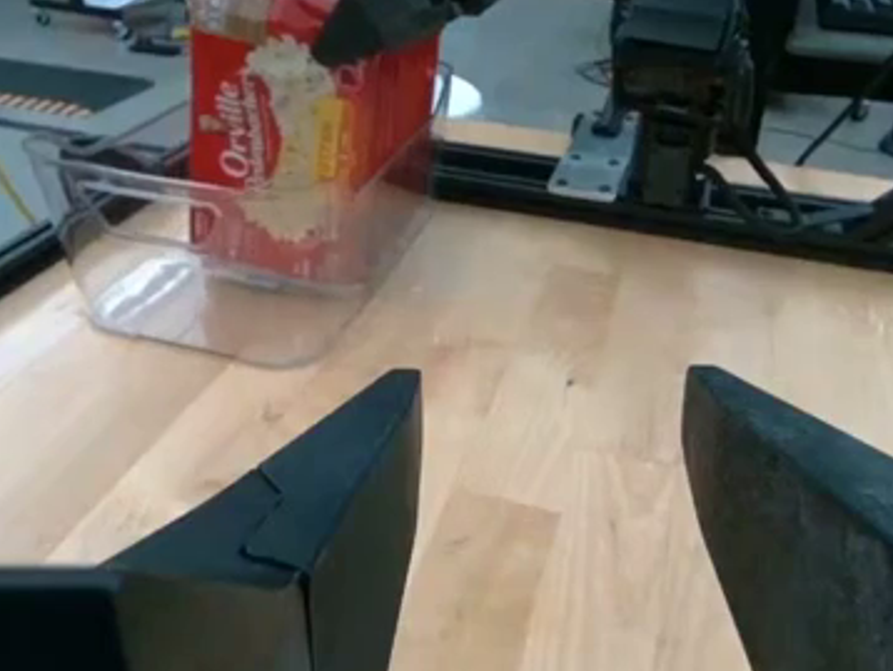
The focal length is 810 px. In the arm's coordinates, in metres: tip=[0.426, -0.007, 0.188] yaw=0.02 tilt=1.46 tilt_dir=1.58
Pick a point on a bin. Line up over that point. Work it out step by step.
Bin: at (150, 265)
Spot straight below the gripper: below the image
Gap right in the image: about -0.193 m
Gap up in the image: about 0.325 m
Image right, in the arm's axes = (cos(yaw), sin(yaw)) = (cos(0.02), sin(0.02)) = (1.000, 0.020)
Image up, in the arm's axes = (-sin(yaw), cos(yaw)) = (-0.020, 1.000)
Move = gap right * image right + gap up * image up = -0.193 * (1.000, 0.020) + 0.325 * (-0.020, 1.000) = (-0.200, 0.321) m
New position = tip + move = (0.426, -0.007) + (-0.200, 0.321) = (0.226, 0.314) m
Length of the move = sqrt((-0.200)^2 + 0.321^2) = 0.378 m
Lined up to begin with (within 0.02 m)? 0.378 >= 0.02, so no
